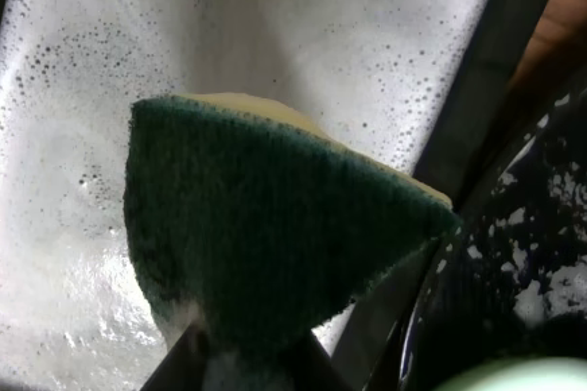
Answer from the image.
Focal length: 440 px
Q1. how far in front of the tool tip is the rectangular tray @ 315,27, along the approach
A1. 4.5 in.

Q2. does the green sponge @ 273,221 fall within 3 in of gripper tips
A2. Yes.

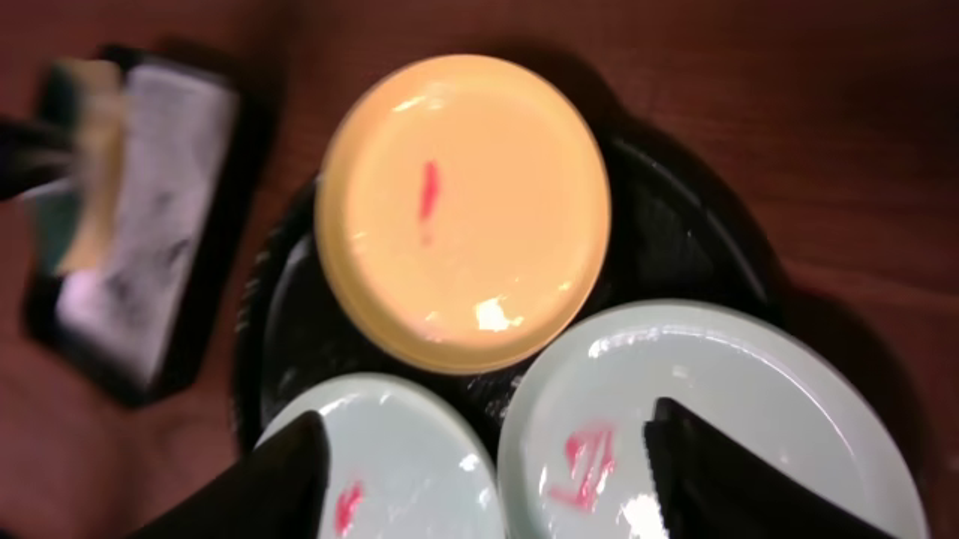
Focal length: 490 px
Q3. how far in front of the tool tip is the yellow plate @ 465,192, along the approach
A3. 8.6 in.

